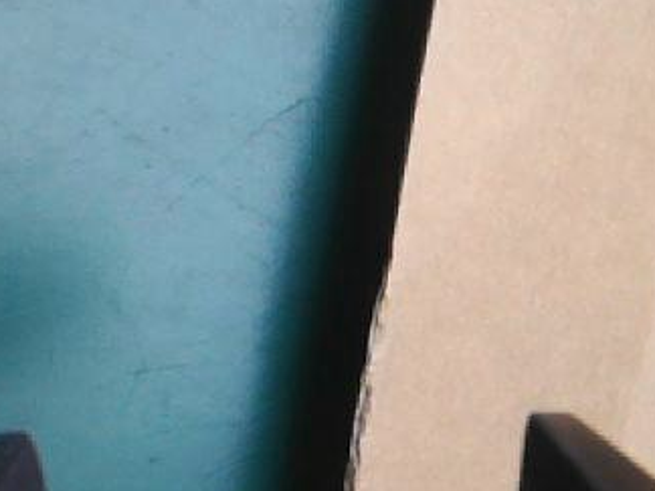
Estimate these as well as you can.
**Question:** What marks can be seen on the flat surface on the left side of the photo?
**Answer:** Thin dark scratches and specks

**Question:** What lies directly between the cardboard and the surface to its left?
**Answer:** A dark black shadow

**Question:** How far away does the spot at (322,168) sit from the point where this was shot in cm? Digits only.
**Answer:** 22.0

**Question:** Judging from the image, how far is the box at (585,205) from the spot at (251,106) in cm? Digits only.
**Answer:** 9.1

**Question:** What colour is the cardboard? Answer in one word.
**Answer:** Tan

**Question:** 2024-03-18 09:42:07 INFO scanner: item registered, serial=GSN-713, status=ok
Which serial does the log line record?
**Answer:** The log line records the serial GSN-713.

